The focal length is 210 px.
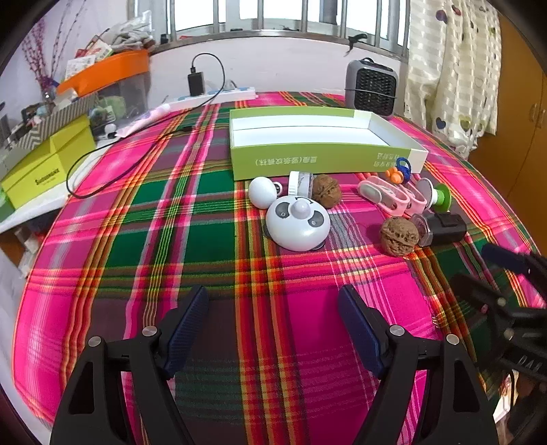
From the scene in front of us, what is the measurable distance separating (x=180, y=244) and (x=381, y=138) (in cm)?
32.9

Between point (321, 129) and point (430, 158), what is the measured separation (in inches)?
7.85

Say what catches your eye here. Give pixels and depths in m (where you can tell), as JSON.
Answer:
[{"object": "black cable", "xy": [133, 166]}, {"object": "white panda-faced gadget", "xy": [297, 224], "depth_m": 0.138}, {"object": "white power strip", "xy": [234, 96], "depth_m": 0.441}, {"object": "grey fan heater", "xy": [371, 87], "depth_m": 0.320}]

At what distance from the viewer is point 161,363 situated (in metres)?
0.058

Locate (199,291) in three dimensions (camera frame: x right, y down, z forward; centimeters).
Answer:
(-4.0, 3.2, 10.6)

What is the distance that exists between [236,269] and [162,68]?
71.6cm

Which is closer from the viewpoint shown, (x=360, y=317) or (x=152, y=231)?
(x=360, y=317)

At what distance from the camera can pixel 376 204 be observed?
17.8cm

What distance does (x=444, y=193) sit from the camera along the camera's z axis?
0.161 m

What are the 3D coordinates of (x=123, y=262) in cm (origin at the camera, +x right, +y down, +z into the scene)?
(-11.9, 2.3, 13.5)

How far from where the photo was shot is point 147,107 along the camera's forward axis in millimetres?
523

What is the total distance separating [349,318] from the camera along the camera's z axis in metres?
0.095

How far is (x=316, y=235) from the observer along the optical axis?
0.453 ft

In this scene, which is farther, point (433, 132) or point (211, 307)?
point (433, 132)

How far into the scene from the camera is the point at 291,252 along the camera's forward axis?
0.143m

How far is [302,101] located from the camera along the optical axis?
450 mm

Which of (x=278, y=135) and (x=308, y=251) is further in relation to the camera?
(x=278, y=135)

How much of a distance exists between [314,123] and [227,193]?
0.688ft
